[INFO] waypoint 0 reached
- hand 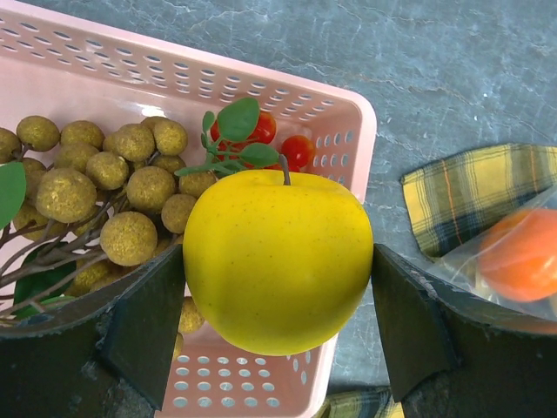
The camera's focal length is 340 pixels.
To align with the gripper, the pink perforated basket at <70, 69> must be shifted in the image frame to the right.
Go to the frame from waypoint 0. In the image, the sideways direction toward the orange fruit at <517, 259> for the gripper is right.
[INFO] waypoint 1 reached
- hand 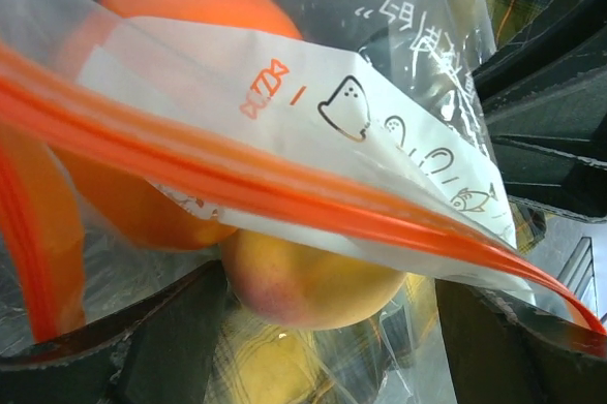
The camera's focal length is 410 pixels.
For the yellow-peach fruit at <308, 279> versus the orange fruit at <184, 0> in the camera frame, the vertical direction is down.
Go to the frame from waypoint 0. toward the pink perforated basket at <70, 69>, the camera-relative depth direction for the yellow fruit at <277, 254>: farther
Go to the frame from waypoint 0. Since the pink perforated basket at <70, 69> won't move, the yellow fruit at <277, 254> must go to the left in the image to meet it.
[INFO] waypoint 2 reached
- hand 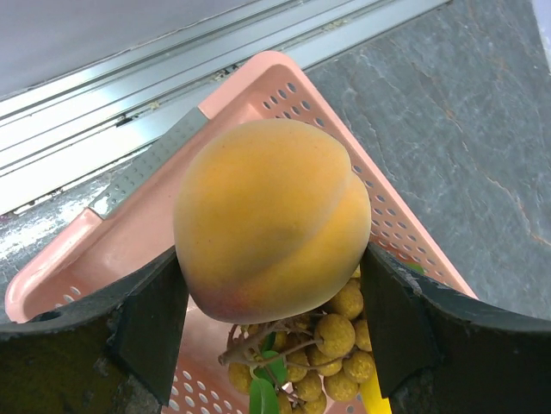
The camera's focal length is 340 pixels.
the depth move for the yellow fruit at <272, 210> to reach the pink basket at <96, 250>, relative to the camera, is farther
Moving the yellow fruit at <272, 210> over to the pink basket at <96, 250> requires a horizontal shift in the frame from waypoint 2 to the left.
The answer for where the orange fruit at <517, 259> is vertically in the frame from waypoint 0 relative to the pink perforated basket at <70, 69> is down.
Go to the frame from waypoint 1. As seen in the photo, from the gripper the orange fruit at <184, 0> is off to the left.
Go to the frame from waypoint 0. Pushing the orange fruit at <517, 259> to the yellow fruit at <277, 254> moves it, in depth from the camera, closer
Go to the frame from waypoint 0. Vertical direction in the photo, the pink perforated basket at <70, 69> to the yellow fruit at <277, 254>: down.
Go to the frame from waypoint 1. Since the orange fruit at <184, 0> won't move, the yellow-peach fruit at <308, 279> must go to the left in the image to meet it.
